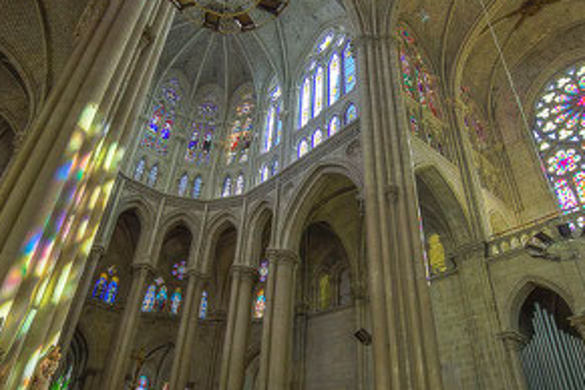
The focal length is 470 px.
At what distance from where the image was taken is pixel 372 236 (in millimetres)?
11188

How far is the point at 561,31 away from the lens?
19.2 meters

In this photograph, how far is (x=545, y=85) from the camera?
19.3 metres

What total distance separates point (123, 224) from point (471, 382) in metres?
15.8

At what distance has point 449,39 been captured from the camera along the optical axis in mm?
18650

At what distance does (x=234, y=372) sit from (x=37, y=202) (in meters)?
9.80

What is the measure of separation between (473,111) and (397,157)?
863 centimetres

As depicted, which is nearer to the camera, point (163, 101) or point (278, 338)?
point (278, 338)

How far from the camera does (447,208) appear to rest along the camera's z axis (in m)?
15.1

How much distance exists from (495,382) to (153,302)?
1412 centimetres

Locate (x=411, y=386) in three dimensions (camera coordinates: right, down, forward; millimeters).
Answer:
(2296, 3790, 9247)

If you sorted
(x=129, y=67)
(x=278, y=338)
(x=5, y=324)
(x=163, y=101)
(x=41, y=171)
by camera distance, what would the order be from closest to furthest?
(x=5, y=324) → (x=41, y=171) → (x=129, y=67) → (x=278, y=338) → (x=163, y=101)

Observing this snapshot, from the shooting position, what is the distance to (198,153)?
68.8 ft

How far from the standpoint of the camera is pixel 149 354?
63.7 feet

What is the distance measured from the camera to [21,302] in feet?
19.2

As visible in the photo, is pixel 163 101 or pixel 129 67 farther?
pixel 163 101

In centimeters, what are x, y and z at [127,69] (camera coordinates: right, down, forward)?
(-314, -235, 867)

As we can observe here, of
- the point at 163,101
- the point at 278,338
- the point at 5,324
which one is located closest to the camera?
the point at 5,324

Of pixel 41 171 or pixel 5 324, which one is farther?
pixel 41 171

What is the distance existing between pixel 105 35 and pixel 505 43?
16.7 meters

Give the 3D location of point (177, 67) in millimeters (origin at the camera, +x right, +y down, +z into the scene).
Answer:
(-5645, -6164, 22441)

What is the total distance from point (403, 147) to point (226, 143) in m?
10.9

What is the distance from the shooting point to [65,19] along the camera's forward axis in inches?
582
